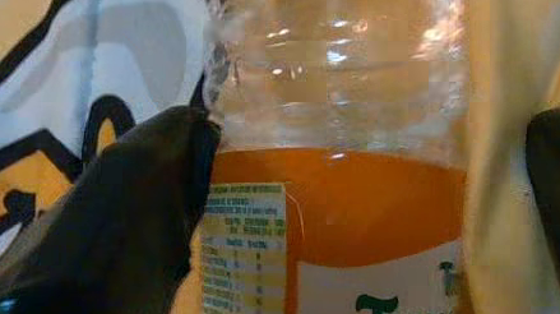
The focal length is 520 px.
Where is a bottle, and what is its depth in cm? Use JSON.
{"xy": [336, 74], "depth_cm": 9.0}
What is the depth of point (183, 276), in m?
0.092
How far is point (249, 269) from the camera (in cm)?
8.6
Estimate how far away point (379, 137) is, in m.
0.087
